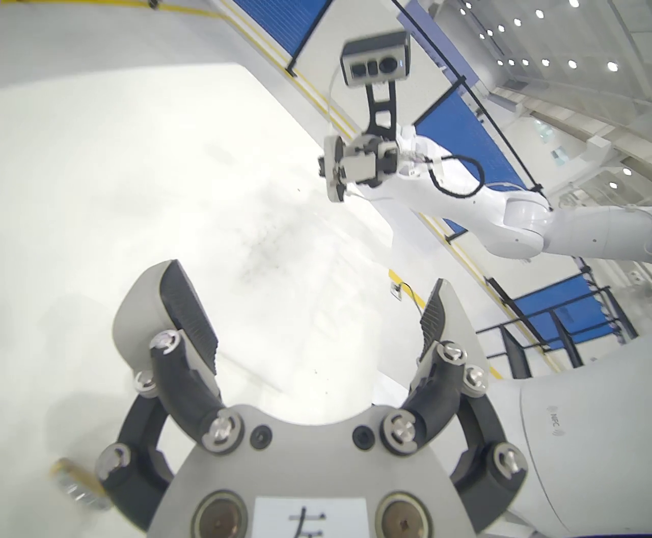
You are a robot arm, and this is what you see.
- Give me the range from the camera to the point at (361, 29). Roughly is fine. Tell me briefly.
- Roughly 2.2m from the viewpoint.
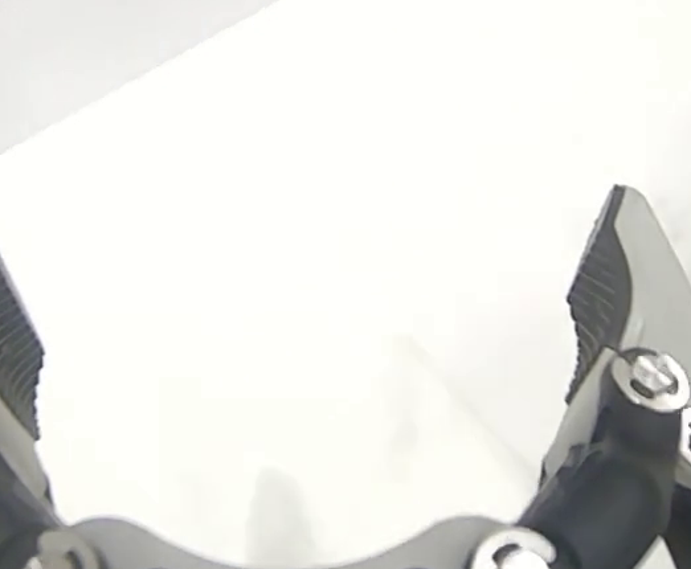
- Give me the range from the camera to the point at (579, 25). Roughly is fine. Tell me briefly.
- Roughly 0.4m from the viewpoint.
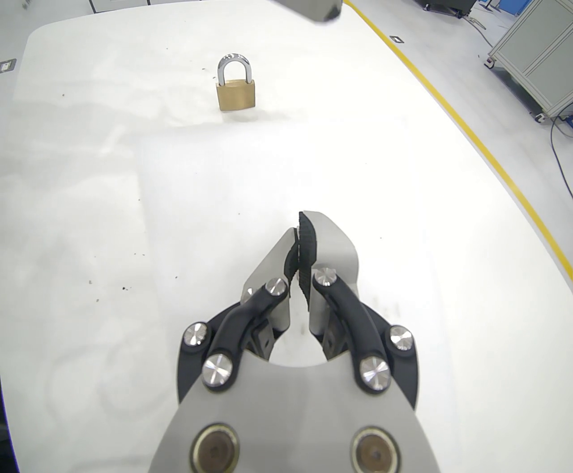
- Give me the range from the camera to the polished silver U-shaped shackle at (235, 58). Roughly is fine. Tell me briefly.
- Roughly 0.2m from the viewpoint.
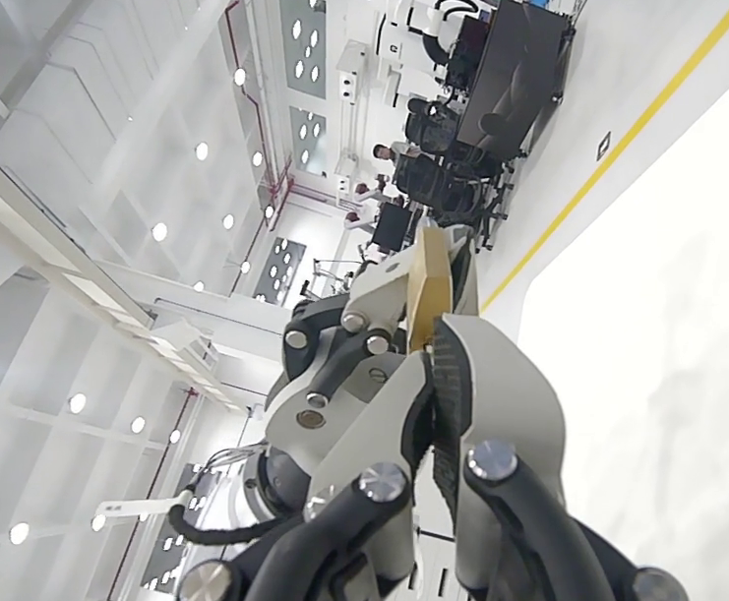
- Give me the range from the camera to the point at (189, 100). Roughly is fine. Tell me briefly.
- Roughly 5.8m from the viewpoint.
